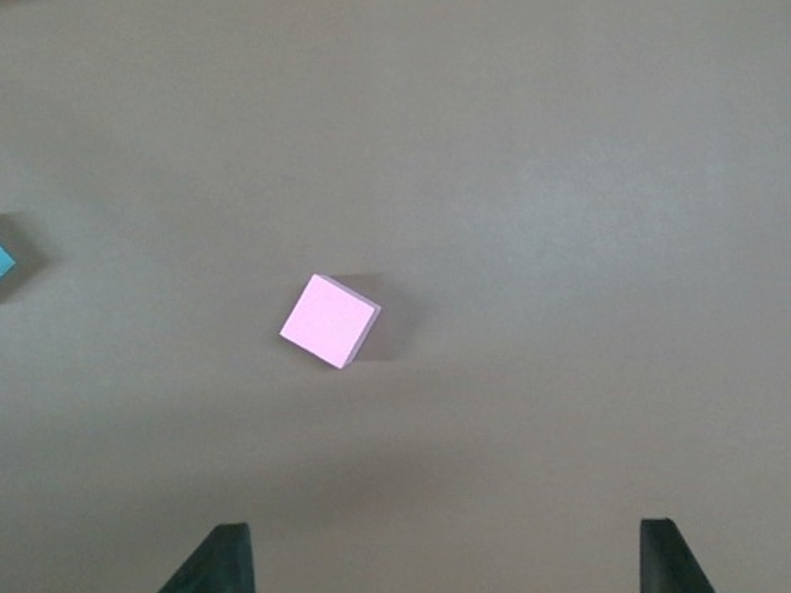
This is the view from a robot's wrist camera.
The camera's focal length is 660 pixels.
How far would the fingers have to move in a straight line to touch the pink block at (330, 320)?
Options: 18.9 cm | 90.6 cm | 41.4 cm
41.4 cm

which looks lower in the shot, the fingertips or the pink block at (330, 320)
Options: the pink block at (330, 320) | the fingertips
the fingertips

